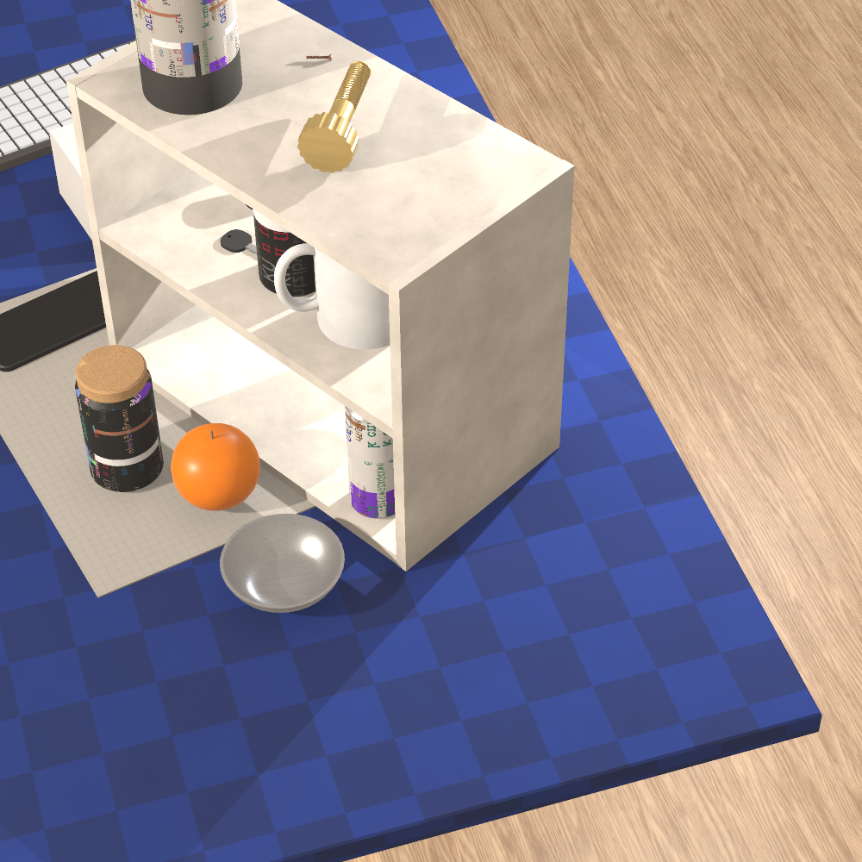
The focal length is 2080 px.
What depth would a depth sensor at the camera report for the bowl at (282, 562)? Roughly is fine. ~6 feet
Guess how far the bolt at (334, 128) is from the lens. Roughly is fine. ~6 feet
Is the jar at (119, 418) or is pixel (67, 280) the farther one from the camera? Pixel (67, 280)
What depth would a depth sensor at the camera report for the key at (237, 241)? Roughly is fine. ~6 feet
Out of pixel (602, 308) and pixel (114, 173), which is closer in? Pixel (114, 173)
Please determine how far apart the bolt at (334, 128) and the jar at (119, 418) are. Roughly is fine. ~1 foot
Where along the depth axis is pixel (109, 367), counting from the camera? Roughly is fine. ~6 feet
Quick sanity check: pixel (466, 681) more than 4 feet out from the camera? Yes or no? Yes
